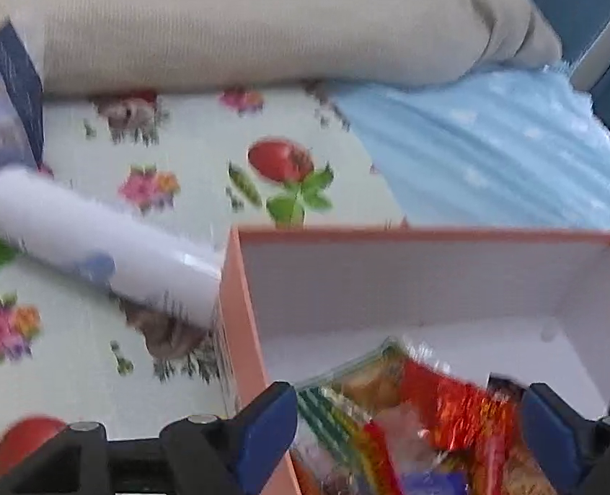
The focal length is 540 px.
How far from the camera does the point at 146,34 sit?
0.514 metres

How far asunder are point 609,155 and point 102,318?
80.4 centimetres

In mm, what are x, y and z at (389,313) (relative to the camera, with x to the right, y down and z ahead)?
(64, 51, 411)

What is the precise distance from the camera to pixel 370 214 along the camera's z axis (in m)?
0.517

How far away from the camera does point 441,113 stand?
677mm

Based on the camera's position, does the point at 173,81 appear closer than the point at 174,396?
No

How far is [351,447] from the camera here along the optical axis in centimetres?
31.4

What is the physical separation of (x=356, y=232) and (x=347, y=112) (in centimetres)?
32.7

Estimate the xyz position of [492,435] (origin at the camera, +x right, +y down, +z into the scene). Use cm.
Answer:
(12.7, 13.2, 34.2)

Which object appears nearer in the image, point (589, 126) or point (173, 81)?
point (173, 81)

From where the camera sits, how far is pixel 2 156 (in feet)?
1.242

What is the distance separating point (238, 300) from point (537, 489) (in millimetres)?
242

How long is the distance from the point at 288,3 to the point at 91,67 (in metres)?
0.245

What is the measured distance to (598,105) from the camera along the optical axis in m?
2.219

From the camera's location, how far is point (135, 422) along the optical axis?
1.083 feet

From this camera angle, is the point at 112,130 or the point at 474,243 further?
the point at 112,130

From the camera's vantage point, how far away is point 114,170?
47.1cm

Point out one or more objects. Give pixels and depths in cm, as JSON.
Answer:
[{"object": "grey blanket", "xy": [196, 3], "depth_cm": 55.3}, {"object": "white cylinder", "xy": [102, 256], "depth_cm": 35.8}]
